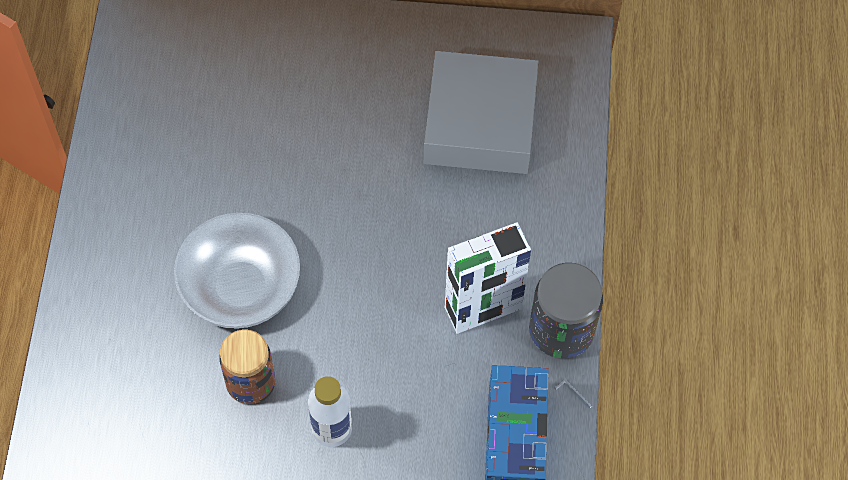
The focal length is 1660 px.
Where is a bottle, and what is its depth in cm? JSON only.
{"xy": [330, 412], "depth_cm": 190.4}
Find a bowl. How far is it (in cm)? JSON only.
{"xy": [237, 270], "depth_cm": 209.1}
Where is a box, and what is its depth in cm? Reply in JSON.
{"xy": [481, 112], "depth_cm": 213.8}
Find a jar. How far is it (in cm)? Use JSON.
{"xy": [247, 366], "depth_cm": 193.0}
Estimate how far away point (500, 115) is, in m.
2.136
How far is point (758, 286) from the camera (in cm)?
300.8
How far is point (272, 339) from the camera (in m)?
2.055
